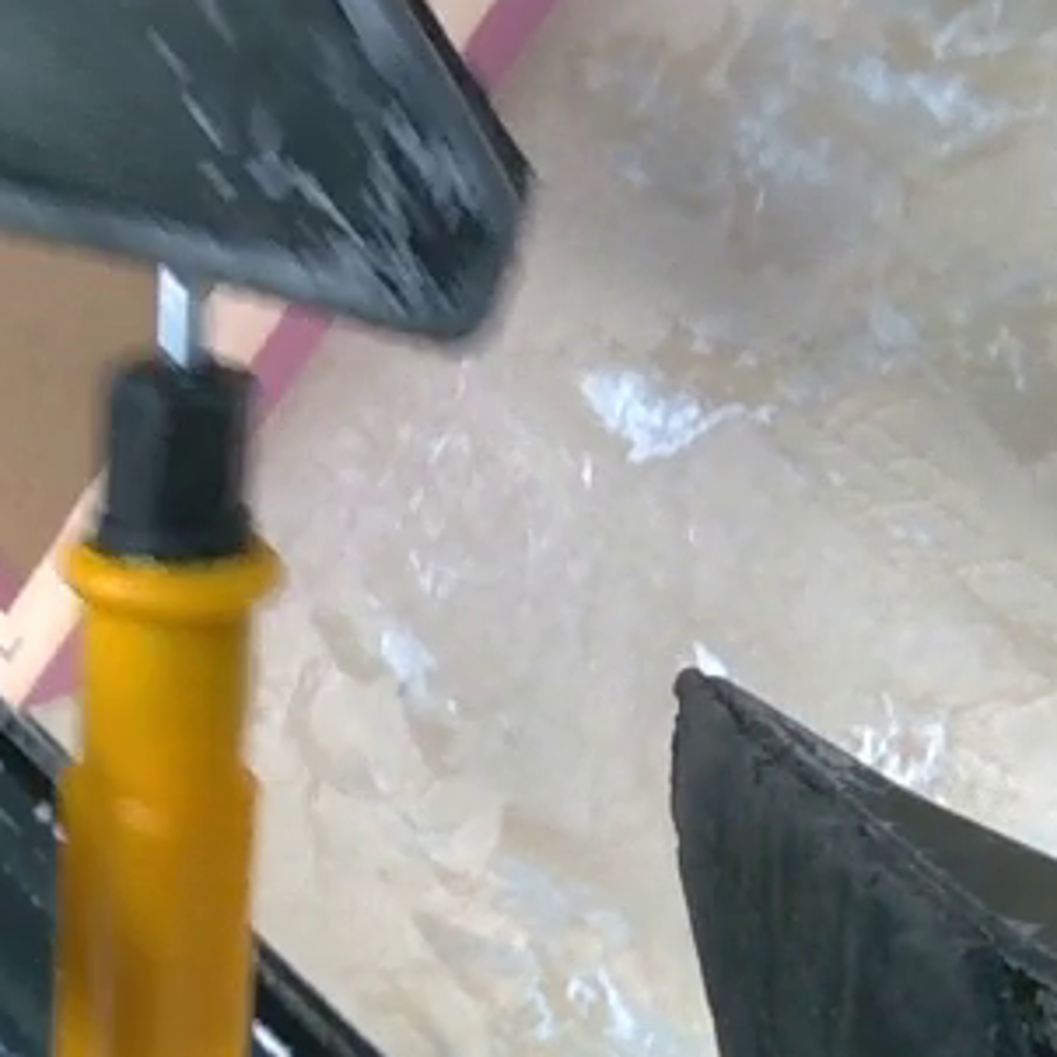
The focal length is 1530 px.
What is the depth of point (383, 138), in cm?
11.5
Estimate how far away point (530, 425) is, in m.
0.28
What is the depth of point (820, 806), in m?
0.10
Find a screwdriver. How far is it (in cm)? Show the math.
Location: (155, 922)
Opposite edges: (57, 798), (253, 810)
Span in pixels = sqrt((253 - 57)^2 + (810 - 798)^2) = 196 px
Real span ≈ 1.7 cm
Depth = focal length * real span / span in pixels = 1530 * 1.7 / 196 = 13.3 cm
